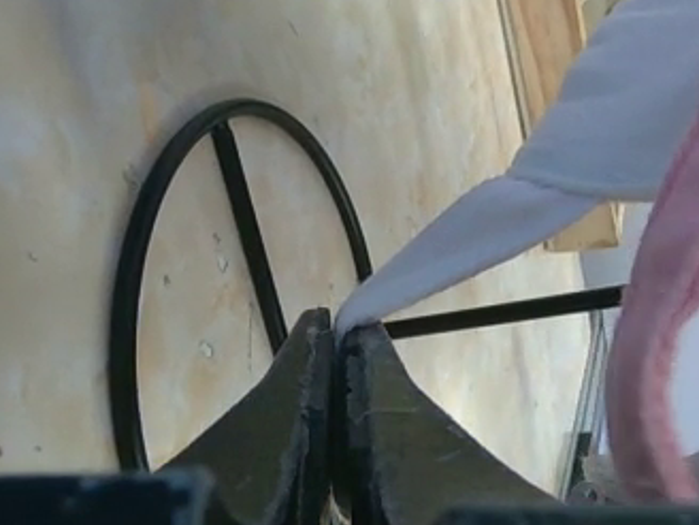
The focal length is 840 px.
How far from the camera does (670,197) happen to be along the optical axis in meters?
0.111

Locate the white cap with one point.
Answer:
[493,225]

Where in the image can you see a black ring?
[135,267]

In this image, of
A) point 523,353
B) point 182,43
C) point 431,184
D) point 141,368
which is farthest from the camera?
point 523,353

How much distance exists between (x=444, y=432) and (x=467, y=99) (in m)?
0.385

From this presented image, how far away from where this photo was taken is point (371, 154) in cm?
31.8

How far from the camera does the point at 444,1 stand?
0.433 meters

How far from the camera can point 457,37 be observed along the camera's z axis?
0.448 m

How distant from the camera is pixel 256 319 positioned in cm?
23.0

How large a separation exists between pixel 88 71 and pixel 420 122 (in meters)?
0.223

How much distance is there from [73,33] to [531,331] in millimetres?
439

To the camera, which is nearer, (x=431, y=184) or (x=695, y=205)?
(x=695, y=205)

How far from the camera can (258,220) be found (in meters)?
0.235

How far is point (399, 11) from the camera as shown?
0.364 metres

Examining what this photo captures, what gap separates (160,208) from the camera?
194mm

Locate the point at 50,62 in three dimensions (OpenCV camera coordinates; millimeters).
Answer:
(-60, -40, 163)

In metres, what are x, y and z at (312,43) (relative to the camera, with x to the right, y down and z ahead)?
(-0.013, -0.074, 0.277)

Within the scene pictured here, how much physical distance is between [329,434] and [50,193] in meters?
0.092

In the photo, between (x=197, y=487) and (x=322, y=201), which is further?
(x=322, y=201)
